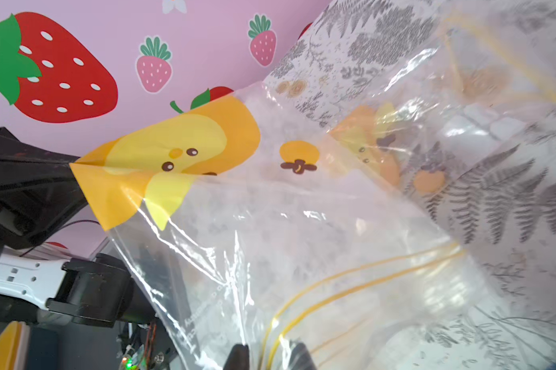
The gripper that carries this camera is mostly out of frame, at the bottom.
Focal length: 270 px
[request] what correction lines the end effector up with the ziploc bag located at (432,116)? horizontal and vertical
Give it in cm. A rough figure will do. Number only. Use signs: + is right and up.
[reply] [19, 4]
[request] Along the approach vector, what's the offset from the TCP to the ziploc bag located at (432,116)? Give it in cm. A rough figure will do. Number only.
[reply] 27
